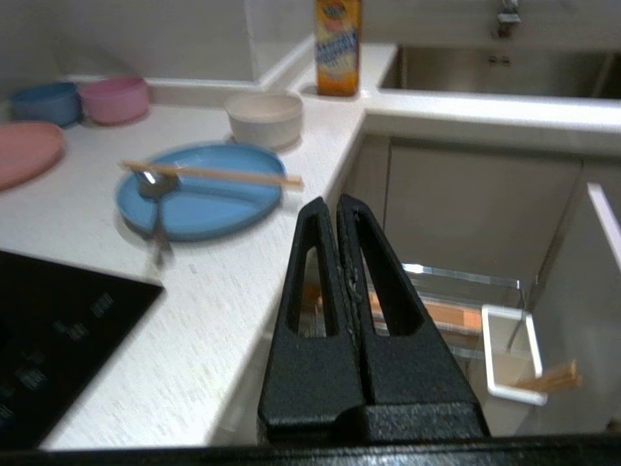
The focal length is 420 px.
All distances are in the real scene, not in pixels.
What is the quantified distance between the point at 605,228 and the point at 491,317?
0.229m

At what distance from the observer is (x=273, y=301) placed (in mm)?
384

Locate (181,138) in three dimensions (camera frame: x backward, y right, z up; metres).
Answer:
(-0.693, -0.217, 0.157)

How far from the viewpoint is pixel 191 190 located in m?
0.536

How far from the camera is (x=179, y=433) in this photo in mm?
285

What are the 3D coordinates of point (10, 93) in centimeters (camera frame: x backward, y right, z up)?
(-76.3, -56.2, 26.1)

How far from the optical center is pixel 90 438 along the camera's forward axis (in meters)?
0.283

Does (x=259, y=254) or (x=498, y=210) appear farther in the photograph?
(x=498, y=210)

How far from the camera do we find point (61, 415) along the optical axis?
0.972ft

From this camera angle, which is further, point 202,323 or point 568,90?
point 568,90

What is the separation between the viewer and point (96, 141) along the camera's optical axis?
2.304 feet

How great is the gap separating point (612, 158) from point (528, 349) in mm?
329

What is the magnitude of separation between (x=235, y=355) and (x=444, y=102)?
603 mm

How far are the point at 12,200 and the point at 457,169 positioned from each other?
2.298 feet

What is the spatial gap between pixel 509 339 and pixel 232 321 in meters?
0.542

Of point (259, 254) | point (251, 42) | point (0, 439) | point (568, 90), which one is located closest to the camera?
point (0, 439)

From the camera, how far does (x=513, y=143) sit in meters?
0.681

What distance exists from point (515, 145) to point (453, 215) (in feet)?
0.591

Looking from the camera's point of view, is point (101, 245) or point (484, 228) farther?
point (484, 228)

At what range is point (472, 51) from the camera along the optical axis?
3.481 ft

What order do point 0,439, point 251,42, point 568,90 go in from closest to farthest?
point 0,439 < point 251,42 < point 568,90

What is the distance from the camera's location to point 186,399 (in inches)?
12.06

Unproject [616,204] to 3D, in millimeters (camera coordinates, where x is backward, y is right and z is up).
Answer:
(-712, 512, 47)
